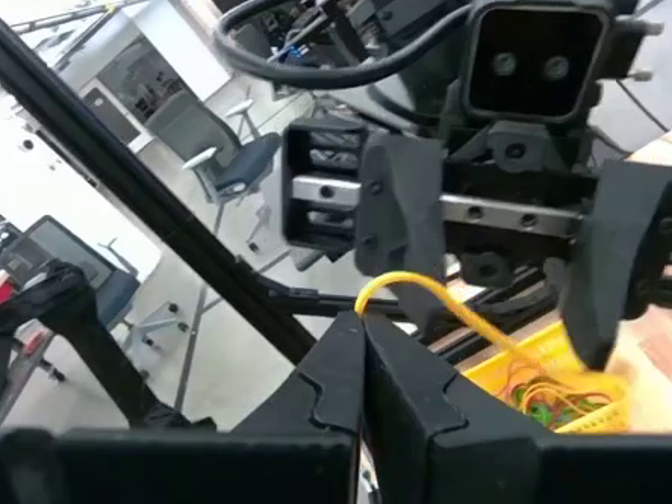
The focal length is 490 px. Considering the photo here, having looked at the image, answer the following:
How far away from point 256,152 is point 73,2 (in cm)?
294.1

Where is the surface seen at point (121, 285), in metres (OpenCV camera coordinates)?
(-1.397, 0.217, 3.136)

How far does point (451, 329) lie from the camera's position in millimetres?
669

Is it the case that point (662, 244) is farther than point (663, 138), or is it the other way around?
point (663, 138)

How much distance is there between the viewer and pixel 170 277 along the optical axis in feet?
13.545

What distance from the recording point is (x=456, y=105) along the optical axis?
0.207 metres

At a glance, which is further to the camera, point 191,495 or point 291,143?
point 291,143

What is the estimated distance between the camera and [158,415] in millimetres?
683

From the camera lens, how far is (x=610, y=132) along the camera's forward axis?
221.7 centimetres

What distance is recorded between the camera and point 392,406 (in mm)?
76

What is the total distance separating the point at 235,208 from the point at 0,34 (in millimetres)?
3600

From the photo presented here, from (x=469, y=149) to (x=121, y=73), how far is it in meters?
5.426

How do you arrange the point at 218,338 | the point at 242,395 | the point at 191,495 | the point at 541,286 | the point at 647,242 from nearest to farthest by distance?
the point at 191,495, the point at 647,242, the point at 541,286, the point at 242,395, the point at 218,338

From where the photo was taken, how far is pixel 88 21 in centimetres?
464.6

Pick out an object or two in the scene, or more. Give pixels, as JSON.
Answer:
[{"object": "yellow rubber band", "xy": [398, 279]}]

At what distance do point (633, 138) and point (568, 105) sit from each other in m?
2.281

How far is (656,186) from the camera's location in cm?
16.2

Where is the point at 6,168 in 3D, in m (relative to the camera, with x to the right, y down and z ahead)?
(-2.511, -0.635, 3.603)
